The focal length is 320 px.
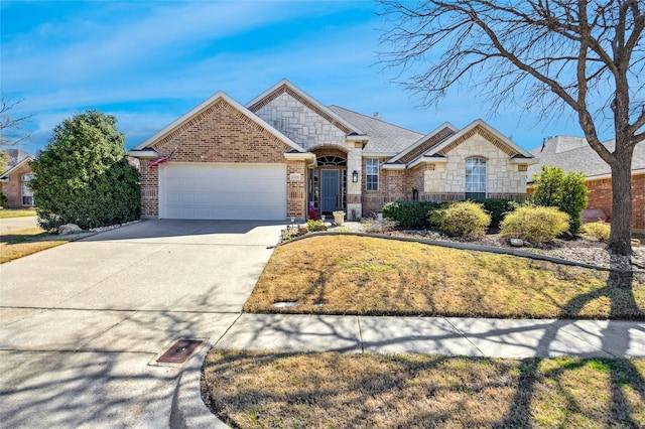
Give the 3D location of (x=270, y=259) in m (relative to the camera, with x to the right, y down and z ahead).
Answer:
(-1.20, 1.03, 7.30)

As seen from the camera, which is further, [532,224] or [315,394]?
[532,224]

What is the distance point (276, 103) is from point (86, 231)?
9934 mm

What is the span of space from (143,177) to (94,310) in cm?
957

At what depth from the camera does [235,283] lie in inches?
236

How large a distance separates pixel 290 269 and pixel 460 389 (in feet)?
13.7

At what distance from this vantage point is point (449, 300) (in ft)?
17.1

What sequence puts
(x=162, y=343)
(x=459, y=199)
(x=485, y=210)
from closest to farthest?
(x=162, y=343), (x=485, y=210), (x=459, y=199)

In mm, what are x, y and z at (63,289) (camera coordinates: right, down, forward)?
(-4485, 1303, 5496)

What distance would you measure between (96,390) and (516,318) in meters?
5.29

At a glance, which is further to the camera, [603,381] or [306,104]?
[306,104]

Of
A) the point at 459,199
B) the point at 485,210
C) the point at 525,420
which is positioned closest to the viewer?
the point at 525,420

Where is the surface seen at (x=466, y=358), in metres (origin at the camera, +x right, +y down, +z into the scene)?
(1.55, 1.55, 3.41)

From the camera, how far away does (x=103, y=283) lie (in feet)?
19.1

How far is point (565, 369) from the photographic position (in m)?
3.25

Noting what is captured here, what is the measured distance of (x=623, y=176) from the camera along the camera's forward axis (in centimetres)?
793

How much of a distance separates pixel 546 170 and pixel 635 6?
484 cm

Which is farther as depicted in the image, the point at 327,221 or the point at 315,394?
the point at 327,221

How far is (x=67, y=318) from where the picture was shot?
4414 millimetres

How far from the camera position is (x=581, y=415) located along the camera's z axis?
99.4 inches

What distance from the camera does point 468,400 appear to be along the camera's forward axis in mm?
2664

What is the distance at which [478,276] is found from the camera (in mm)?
6305

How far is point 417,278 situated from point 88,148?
11.3 m
